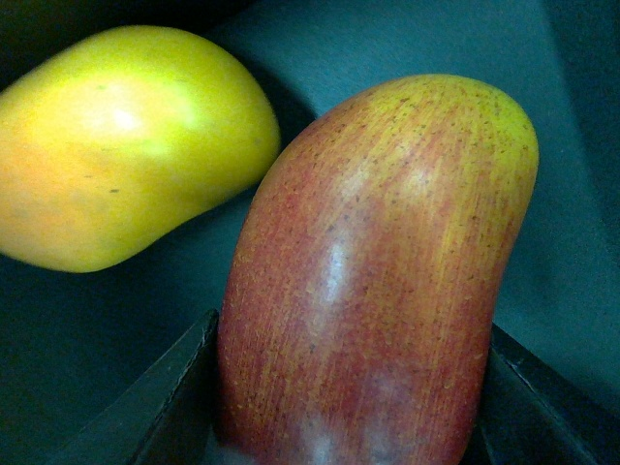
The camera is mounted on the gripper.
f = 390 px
Prompt: What's the depth of the red-and-yellow mango near [377, 262] in this frame (inches)? Reply in plain English. (Use "can't see it" if it's out of view.)
Response: I'd say 2.6in.

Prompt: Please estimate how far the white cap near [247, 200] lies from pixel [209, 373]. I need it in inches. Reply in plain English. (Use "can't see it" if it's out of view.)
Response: can't see it

Prompt: Give the depth of pixel [215, 448] relative to the camera. I need it in inches. Reply in plain English.
Response: Maybe 3.3in.

Prompt: From the camera, how far is the plain yellow fruit near [115, 145] (inches)? Reply in plain English. (Use "can't see it" if it's out of view.)
Response: It's about 3.4in away.

Prompt: Need depth of pixel [540, 100] from the camera. I need it in inches. Reply in plain English.
Response: About 4.4in from the camera.

